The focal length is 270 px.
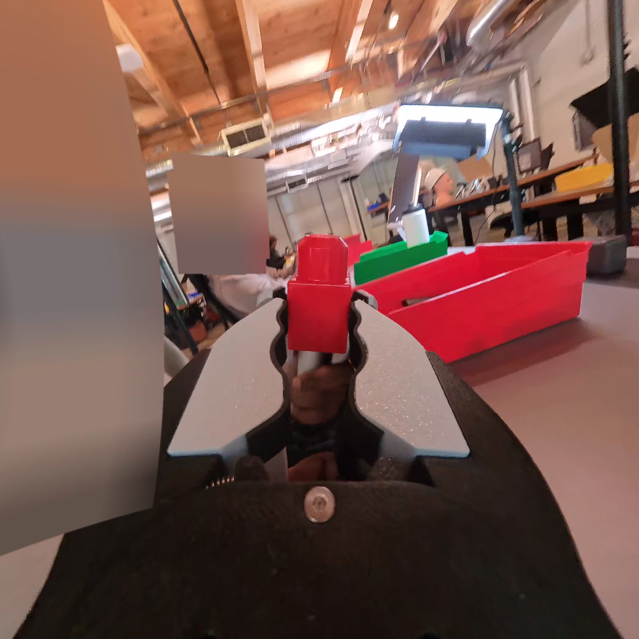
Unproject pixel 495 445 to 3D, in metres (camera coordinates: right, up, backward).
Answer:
(0.042, -0.030, -0.064)

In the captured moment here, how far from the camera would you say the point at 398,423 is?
69mm

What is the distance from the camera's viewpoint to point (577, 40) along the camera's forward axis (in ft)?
12.02

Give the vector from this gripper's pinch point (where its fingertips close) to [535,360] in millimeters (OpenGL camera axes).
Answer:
(259, -58, -176)

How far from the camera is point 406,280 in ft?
1.75

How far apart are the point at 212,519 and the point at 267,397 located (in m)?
0.03

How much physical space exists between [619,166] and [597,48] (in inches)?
173.28

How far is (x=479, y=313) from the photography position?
34.6 cm

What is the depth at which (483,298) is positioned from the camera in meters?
0.34

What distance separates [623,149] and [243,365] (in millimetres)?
1816

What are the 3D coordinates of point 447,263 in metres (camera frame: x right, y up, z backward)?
(0.256, 0.112, -0.534)

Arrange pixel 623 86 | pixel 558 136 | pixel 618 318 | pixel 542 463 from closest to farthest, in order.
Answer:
pixel 542 463 < pixel 618 318 < pixel 623 86 < pixel 558 136

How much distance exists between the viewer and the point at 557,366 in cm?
30.3

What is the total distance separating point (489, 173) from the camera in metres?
2.42

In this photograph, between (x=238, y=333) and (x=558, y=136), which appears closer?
(x=238, y=333)

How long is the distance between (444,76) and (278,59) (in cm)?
271.5

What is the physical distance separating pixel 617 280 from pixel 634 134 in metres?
1.68

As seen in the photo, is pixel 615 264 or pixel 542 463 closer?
pixel 542 463

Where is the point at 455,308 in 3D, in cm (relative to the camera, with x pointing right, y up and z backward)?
(17.1, 1.4, -33.7)

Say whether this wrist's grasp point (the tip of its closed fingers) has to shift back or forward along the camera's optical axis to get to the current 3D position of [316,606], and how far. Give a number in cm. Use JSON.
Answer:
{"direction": "back", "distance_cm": 10.6}

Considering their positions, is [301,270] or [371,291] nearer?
[301,270]

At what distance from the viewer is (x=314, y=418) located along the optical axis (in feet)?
0.77

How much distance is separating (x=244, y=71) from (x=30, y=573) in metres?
5.23

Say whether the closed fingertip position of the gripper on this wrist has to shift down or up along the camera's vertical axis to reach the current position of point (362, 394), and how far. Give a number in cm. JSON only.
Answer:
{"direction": "down", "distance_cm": 3.0}

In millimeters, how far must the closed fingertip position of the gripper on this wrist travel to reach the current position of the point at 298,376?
97

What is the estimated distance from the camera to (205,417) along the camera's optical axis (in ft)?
0.23

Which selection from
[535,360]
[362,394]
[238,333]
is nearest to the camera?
[362,394]
